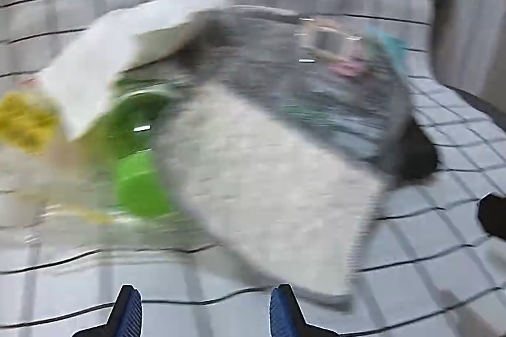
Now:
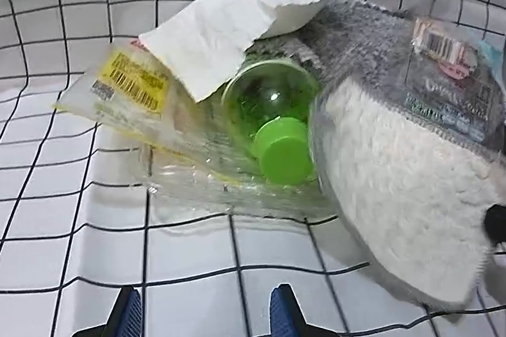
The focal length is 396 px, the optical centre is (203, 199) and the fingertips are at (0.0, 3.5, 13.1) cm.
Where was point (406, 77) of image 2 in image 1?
[289, 83]
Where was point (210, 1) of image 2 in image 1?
[93, 33]
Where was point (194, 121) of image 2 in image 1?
[80, 158]
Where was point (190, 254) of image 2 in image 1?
[69, 291]
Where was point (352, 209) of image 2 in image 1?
[219, 227]
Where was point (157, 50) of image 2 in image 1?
[48, 88]
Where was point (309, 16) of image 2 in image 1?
[181, 38]
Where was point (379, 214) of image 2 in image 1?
[248, 228]
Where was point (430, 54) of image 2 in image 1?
[320, 54]
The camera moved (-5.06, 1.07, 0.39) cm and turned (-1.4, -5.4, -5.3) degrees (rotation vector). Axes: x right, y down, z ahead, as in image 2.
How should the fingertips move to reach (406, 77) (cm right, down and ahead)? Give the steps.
Match in image 1: (289, 83)
Lens distortion: too large to triangulate
Depth ≈ 23.9 cm
Right of the camera ≈ 14.1 cm
Down from the camera ≈ -8.4 cm
Offset = (right, down, depth) − fingertips = (14.1, -8.4, 23.9) − (0.0, 3.5, 13.1) = (14.1, -11.9, 10.8) cm
Would closing now pinch that exact spot? no
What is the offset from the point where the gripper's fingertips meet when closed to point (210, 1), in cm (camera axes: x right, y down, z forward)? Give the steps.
Match in image 1: (93, 33)
Lens distortion: too large to triangulate
Depth ≈ 27.4 cm
Right of the camera ≈ 0.5 cm
Down from the camera ≈ -15.1 cm
Offset = (right, down, depth) − fingertips = (0.5, -15.1, 27.4) − (0.0, 3.5, 13.1) = (0.5, -18.6, 14.3) cm
Would closing now pinch that exact spot? no
